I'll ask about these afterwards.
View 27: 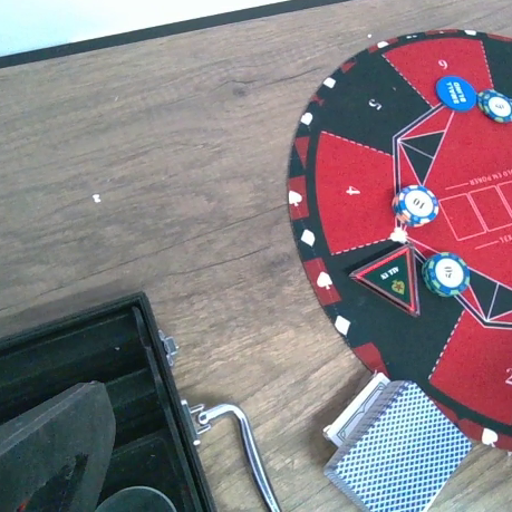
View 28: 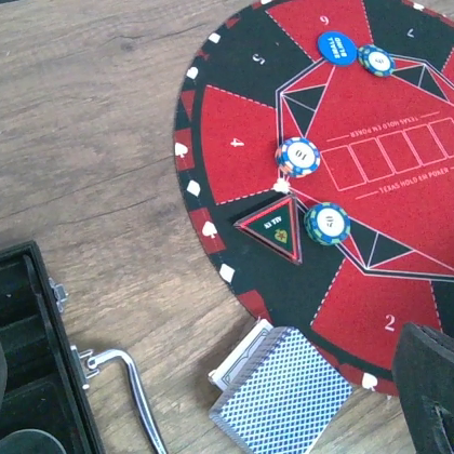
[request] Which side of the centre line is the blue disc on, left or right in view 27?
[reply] right
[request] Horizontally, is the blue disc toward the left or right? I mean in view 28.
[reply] right
